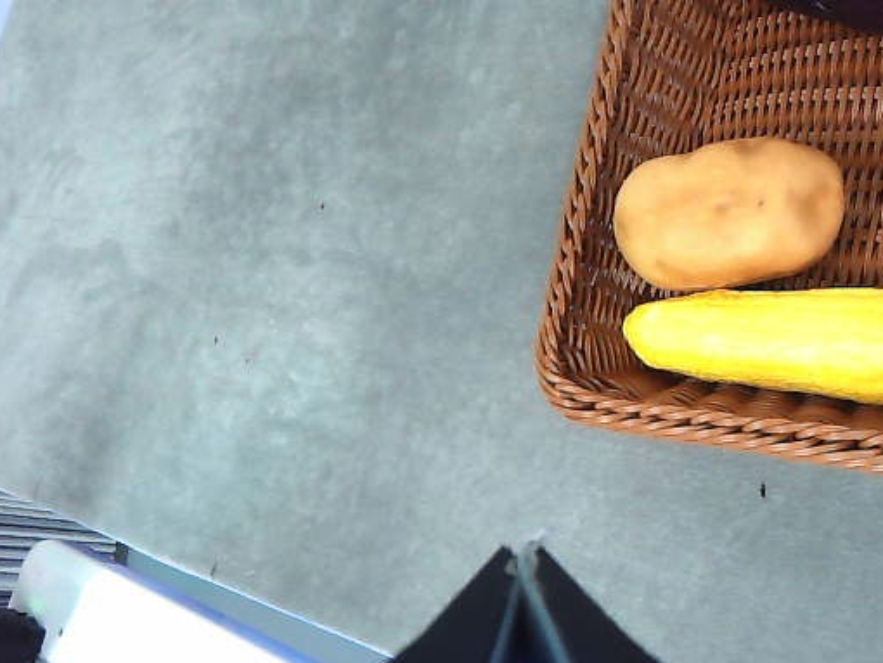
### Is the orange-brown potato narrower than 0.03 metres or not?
No.

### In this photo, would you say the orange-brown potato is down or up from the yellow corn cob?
Up.

